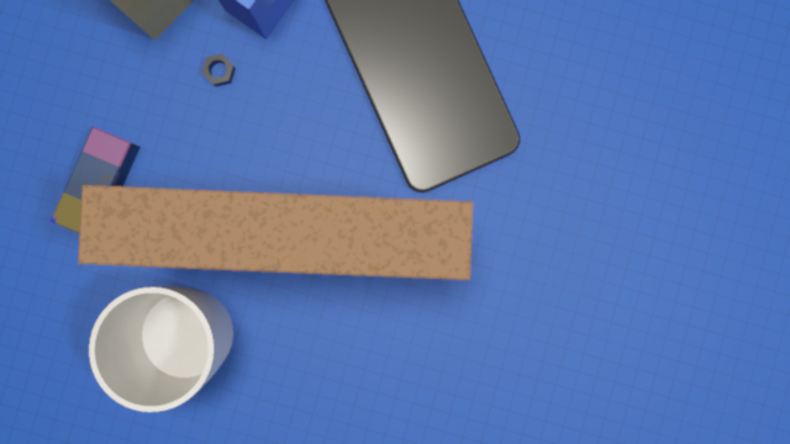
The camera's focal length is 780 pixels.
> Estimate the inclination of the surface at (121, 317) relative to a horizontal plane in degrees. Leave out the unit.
87
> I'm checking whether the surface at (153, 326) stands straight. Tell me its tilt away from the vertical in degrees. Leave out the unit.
90
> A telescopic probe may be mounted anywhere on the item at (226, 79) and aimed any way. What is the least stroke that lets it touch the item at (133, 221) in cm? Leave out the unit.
6.9
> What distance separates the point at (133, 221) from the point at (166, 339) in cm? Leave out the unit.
13.9
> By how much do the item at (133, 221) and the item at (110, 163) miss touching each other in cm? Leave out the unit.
2.7
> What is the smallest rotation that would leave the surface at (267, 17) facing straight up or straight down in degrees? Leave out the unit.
90
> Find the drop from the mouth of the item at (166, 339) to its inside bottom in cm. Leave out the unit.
6.4
